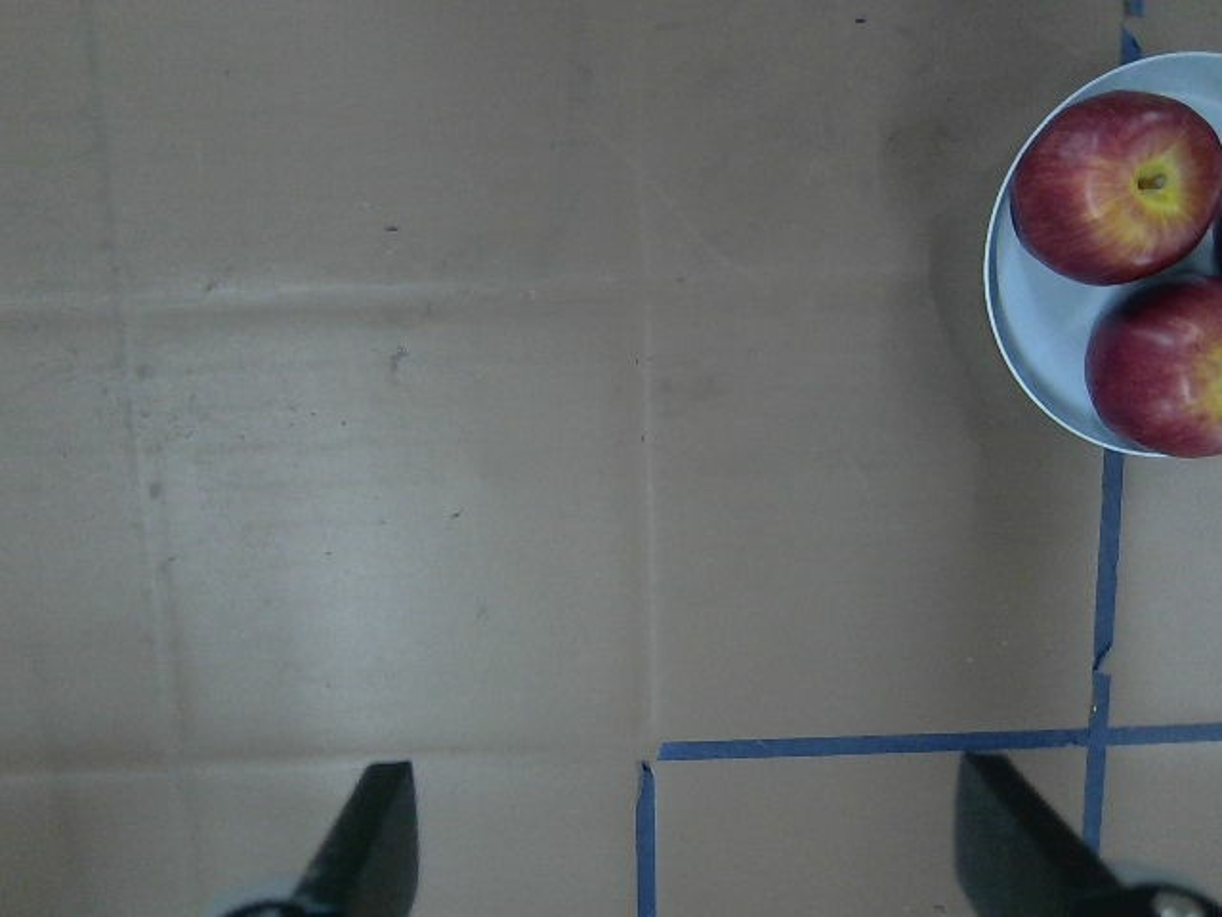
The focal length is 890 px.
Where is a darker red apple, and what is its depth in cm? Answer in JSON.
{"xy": [1117, 182], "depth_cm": 34.9}
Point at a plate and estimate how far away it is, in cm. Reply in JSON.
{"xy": [1045, 314], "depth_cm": 41.8}
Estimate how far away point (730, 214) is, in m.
0.418
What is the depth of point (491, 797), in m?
0.459
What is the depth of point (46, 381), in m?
0.427
